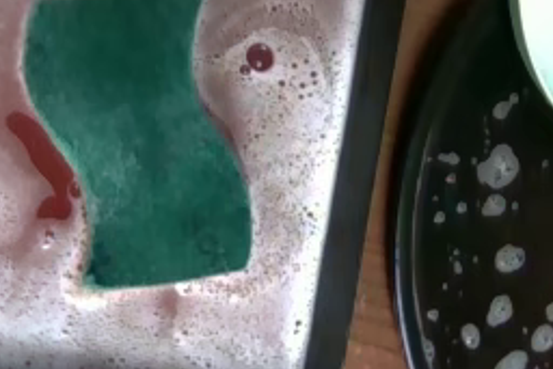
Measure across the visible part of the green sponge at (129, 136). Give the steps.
Real size ≈ 5.9 cm
Opposite edges: (63, 153), (210, 117)
Size in pixels = √((210 − 63)² + (153 − 117)²) = 151 px
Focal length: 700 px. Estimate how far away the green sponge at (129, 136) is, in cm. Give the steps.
Depth = focal length × real size ÷ size in pixels = 700 × 5.9 ÷ 151 = 27.4 cm
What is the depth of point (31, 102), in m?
0.276
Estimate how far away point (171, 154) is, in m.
0.272
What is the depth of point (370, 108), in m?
0.313
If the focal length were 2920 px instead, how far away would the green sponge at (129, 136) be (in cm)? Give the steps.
Depth = focal length × real size ÷ size in pixels = 2920 × 5.9 ÷ 151 = 114.1 cm
